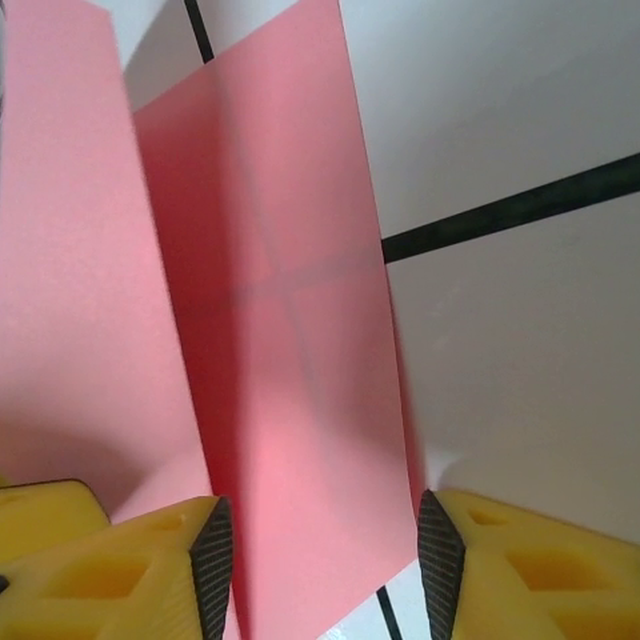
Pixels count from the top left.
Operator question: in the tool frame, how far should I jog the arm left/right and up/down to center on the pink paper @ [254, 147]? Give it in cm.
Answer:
Left: 1.4 cm; up: 5.8 cm.
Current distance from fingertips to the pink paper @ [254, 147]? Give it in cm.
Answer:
7.1 cm.
